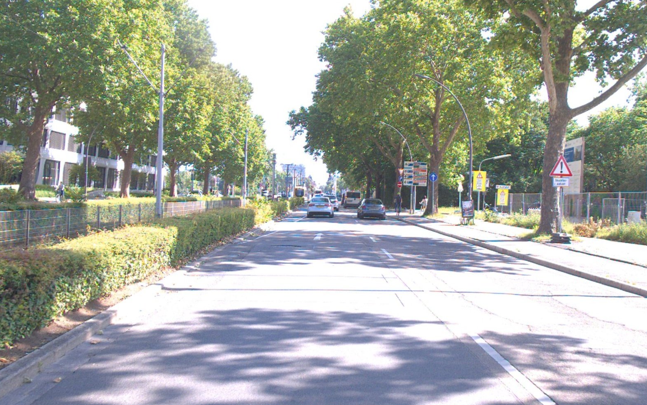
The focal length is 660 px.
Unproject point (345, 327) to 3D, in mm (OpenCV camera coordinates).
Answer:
(254, 1349, 7528)

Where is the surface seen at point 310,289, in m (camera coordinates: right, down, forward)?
(-0.21, 1.31, 10.44)

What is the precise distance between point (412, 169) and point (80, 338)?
55341 millimetres

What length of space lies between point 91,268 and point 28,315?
1964 mm

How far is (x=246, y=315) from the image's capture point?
8.12 metres

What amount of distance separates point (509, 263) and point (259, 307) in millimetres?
9502

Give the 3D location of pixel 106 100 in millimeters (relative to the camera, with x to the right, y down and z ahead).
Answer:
(-15412, -6895, 47428)

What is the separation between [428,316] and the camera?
8355mm

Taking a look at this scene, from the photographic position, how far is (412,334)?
7.24 m

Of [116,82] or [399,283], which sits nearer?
[399,283]

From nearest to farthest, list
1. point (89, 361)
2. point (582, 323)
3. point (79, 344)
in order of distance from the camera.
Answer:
point (89, 361) < point (79, 344) < point (582, 323)

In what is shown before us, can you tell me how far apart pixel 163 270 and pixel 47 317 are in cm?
505

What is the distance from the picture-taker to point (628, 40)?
24.6 meters

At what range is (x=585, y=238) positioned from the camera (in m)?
24.2

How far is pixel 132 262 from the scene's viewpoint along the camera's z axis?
9788 millimetres

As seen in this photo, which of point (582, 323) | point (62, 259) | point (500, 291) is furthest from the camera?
point (500, 291)

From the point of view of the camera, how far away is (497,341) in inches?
276

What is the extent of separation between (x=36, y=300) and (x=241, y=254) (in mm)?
9207

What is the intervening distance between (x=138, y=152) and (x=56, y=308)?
74052 millimetres

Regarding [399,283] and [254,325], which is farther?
[399,283]

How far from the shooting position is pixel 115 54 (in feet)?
153

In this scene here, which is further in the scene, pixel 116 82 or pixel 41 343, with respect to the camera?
pixel 116 82

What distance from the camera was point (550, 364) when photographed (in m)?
6.09
